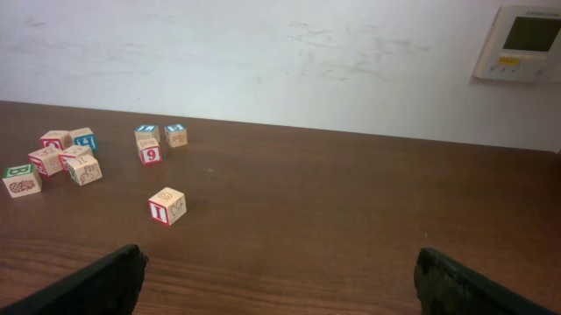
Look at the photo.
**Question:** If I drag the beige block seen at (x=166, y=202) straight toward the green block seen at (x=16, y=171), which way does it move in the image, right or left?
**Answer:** left

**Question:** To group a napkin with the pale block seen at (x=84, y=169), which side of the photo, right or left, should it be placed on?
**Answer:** left

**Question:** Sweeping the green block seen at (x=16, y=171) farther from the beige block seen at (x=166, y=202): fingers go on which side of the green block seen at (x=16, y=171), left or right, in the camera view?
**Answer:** right

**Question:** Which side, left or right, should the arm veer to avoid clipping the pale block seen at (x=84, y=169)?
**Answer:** right

